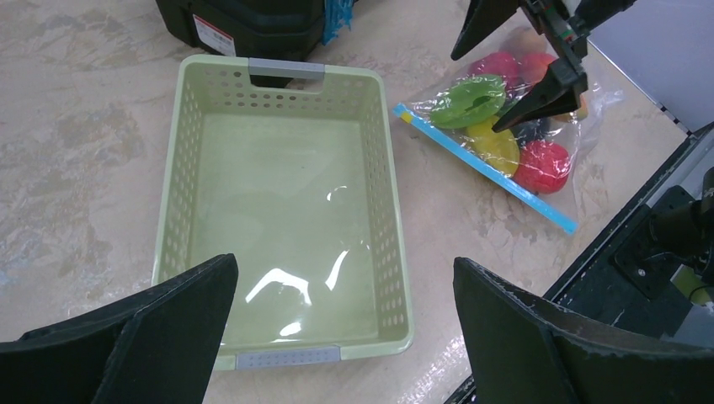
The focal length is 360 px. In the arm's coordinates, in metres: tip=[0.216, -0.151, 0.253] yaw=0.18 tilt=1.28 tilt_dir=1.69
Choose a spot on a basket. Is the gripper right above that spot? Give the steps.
Basket: at (279, 197)
Going straight down, the gripper lands at: (309, 328)
Error right in the picture ≈ -0.044 m
Error up in the picture ≈ 0.140 m
Picture right, in the arm's axes = (cos(yaw), sin(yaw)) = (cos(0.18), sin(0.18)) = (0.984, 0.179)
Picture up, in the arm's axes = (-sin(yaw), cos(yaw)) = (-0.179, 0.984)
Move = error right * picture right + error up * picture up = -0.044 * (0.984, 0.179) + 0.140 * (-0.179, 0.984) = (-0.068, 0.130) m
Target = tip + move = (0.216, -0.151) + (-0.068, 0.130) = (0.148, -0.021) m
Length of the move = sqrt((-0.068)^2 + 0.130^2) = 0.147 m
Lined up (within 0.02 m)? 0.147 >= 0.02, so no
